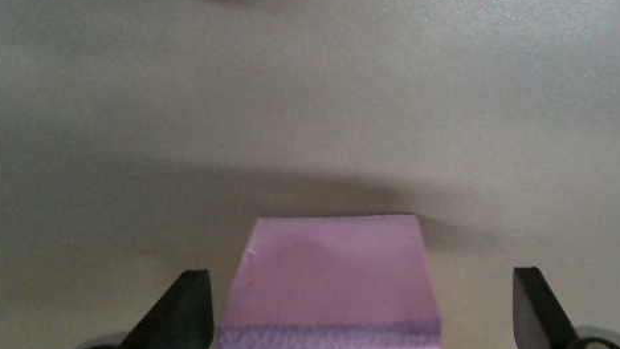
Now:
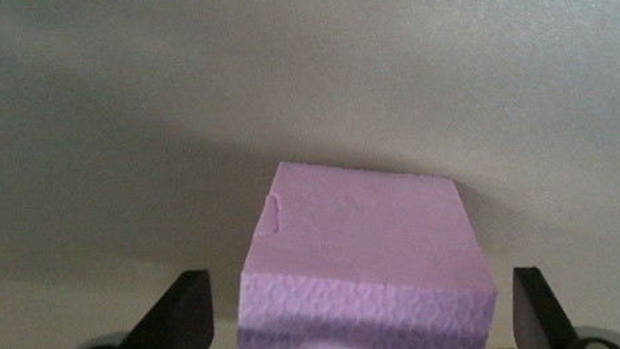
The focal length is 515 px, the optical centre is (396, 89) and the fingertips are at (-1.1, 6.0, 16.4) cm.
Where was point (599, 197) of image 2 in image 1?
[556, 203]
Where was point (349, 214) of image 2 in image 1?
[316, 262]
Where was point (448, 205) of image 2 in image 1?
[408, 241]
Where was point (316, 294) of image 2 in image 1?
[284, 338]
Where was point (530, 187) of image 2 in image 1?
[495, 197]
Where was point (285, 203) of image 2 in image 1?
[259, 258]
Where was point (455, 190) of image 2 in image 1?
[416, 225]
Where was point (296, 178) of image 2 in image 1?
[270, 233]
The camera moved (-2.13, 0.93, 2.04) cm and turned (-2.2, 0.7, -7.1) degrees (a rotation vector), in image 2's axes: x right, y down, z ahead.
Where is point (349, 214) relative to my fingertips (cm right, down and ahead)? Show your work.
Match in image 1: (316, 262)
Lens distortion: small
With the camera's turn undone = (316, 262) rotated by (2.2, -0.7, 7.1) degrees = (291, 229)
Disparity in x = 291 - 349 = -58 px
Pixels from centre = 291 - 396 = -105 px
Depth = (focal length × move right - pixels from centre × move ahead) / disparity = (515 × (-2.13) - (-105) × 2.04) / (-58) = (-1096.95 - (-214.2)) / (-58) = -882.75 / (-58) = 15.2 cm
Right of the camera = (x - centre x) × depth / focal length = (349 - 396) × 15.2 / 515 = -1.4 cm
Down from the camera = (y - centre y) × depth / focal length = (214 - 89) × 15.2 / 515 = 3.7 cm
From the fingertips = (right, down, depth) - fingertips = (-1.4, 3.7, 15.2) - (-1.1, 6.0, 16.4) = (-0.3, -2.3, -1.2) cm
Is that point where the fingertips would close? no
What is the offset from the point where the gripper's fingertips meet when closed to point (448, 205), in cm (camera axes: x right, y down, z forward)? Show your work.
Match in image 1: (408, 241)
Lens distortion: small
With the camera's turn undone = (408, 241) rotated by (2.2, -0.7, 7.1) degrees = (384, 220)
Disparity in x = 384 - 448 = -64 px
Pixels from centre = 384 - 396 = -12 px
Depth = (focal length × move right - pixels from centre × move ahead) / disparity = (515 × (-2.13) - (-12) × 2.04) / (-64) = (-1096.95 - (-24.48)) / (-64) = -1072.47 / (-64) = 16.8 cm
Right of the camera = (x - centre x) × depth / focal length = (448 - 396) × 16.8 / 515 = 1.7 cm
Down from the camera = (y - centre y) × depth / focal length = (205 - 89) × 16.8 / 515 = 3.8 cm
From the fingertips = (right, down, depth) - fingertips = (1.7, 3.8, 16.8) - (-1.1, 6.0, 16.4) = (2.8, -2.2, 0.4) cm
Is that point where the fingertips would close? no
